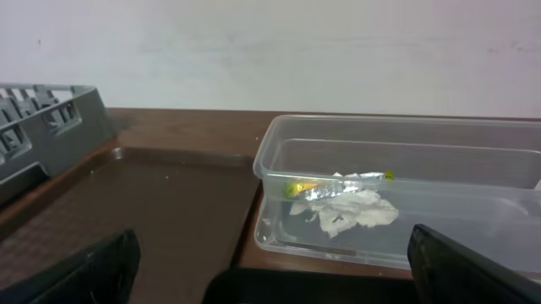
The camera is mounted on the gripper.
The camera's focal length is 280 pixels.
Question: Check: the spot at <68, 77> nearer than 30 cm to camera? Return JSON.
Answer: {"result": false}

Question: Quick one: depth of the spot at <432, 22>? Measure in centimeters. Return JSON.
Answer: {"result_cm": 45.9}

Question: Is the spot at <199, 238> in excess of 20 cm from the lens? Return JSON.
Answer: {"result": true}

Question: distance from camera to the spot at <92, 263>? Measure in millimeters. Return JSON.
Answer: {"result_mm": 77}

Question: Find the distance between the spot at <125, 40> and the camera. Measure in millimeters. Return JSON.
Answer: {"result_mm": 590}

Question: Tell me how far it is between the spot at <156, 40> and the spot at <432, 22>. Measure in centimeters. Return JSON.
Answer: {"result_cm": 52.6}

